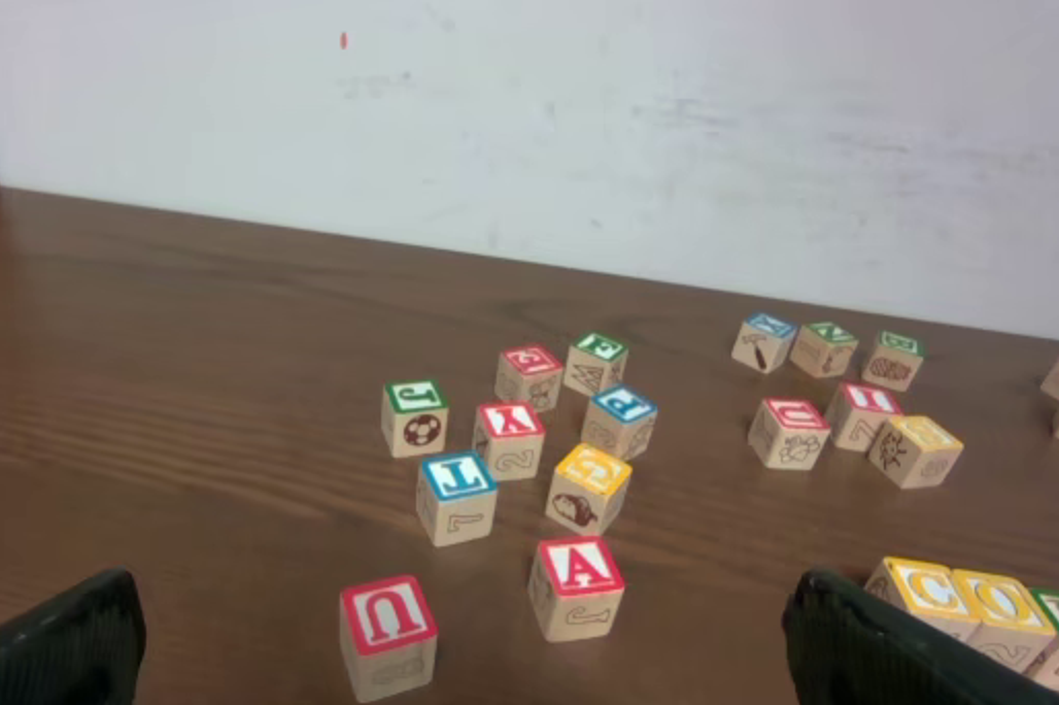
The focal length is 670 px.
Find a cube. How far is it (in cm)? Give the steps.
Pixel: (590, 483)
Endpoints: (568, 528), (605, 454)
Size in pixels = sqrt((605 - 568)^2 + (528 - 454)^2) = 83 px
Physical size: about 4.1 cm
Depth = focal length * physical size / size in pixels = 670 * 4.1 / 83 = 33.1 cm
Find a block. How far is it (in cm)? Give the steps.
Pixel: (388, 627)
Endpoints: (375, 581), (402, 691)
Size in pixels = sqrt((402 - 375)^2 + (691 - 581)^2) = 113 px
Physical size: about 4.2 cm
Depth = focal length * physical size / size in pixels = 670 * 4.2 / 113 = 24.9 cm
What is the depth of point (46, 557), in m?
0.292
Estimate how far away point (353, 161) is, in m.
0.591
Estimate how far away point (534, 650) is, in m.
0.278
